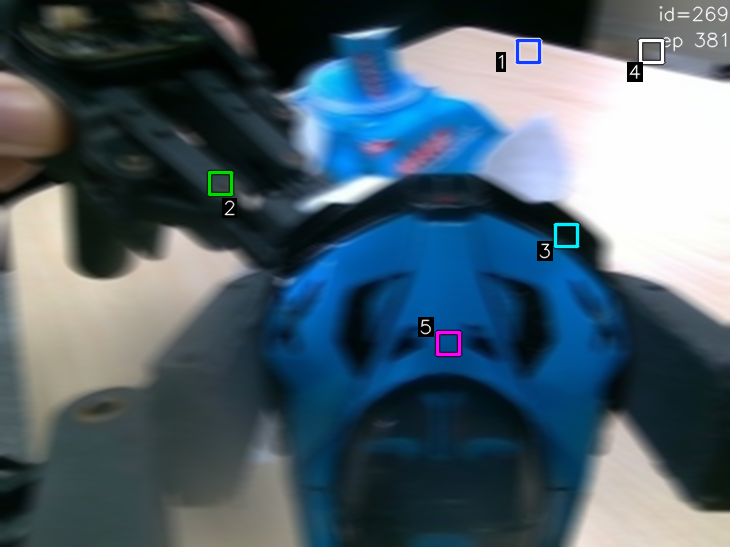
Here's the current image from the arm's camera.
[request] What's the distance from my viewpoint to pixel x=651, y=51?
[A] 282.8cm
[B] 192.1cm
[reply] [B]
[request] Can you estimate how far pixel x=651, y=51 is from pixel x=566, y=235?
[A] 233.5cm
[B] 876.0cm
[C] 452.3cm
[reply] [A]
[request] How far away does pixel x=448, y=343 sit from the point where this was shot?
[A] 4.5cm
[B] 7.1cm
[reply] [B]
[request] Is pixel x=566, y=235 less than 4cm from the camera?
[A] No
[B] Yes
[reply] [A]
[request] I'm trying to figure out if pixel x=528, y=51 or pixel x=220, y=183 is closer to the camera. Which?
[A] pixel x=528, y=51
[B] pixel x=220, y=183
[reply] [B]
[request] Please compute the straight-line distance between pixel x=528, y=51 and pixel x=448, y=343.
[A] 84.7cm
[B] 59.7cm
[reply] [B]
